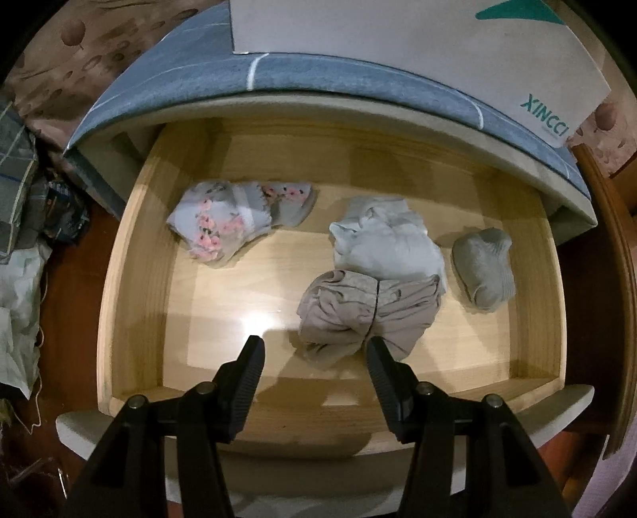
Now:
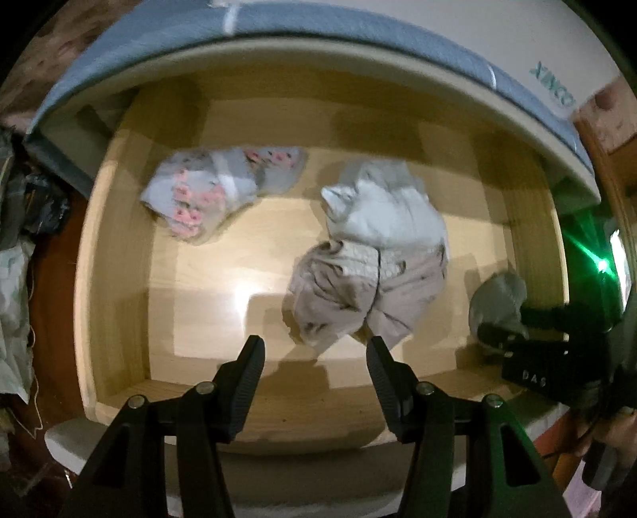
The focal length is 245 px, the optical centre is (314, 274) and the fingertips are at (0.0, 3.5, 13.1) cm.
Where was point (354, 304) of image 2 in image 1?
[353, 327]
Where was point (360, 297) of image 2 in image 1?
[359, 321]
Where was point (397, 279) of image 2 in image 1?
[393, 306]
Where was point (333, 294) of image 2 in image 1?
[335, 318]
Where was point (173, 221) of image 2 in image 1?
[195, 245]
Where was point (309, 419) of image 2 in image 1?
[305, 426]
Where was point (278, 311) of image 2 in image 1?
[285, 332]
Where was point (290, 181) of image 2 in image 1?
[301, 215]
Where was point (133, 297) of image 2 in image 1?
[153, 311]
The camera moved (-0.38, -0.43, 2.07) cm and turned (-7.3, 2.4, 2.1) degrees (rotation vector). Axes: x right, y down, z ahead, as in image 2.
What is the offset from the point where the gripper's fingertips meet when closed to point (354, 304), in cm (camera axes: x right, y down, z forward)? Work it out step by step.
Match in image 1: (353, 327)
Lens distortion: too large to triangulate
Depth by eye ≈ 15.2 cm
Right of the camera = (x - centre x) · depth / focal length = (354 - 314) · 15.2 / 245 = 2.5 cm
Down from the camera = (y - centre y) · depth / focal length = (304 - 274) · 15.2 / 245 = 1.9 cm
From the fingertips = (right, down, depth) - fingertips = (2.5, 1.9, 15.2) - (0.0, 3.5, 13.1) = (2.5, -1.6, 2.1) cm
Between the fingers? no
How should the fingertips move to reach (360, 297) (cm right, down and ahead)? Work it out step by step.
Match in image 1: (359, 321)
Lens distortion: small
With the camera's turn undone = (359, 321) rotated by (7.3, -2.4, -2.1) degrees = (349, 288)
Shift in x = 349 - 360 = -11 px
Pixels from centre = 349 - 314 = 35 px
Depth = (focal length · move right - pixels from centre · move ahead) / shift = (245 · (-0.38) - 35 · 2.07) / (-11) = (-93.1 - 72.45) / (-11) = -165.55 / (-11) = 15.1 cm
Right of the camera = (x - centre x) · depth / focal length = (360 - 314) · 15.1 / 245 = 2.8 cm
Down from the camera = (y - centre y) · depth / focal length = (297 - 274) · 15.1 / 245 = 1.4 cm
From the fingertips = (right, down, depth) - fingertips = (2.8, 1.4, 15.1) - (0.0, 3.5, 13.1) = (2.8, -2.1, 2.0) cm
Between the fingers? no
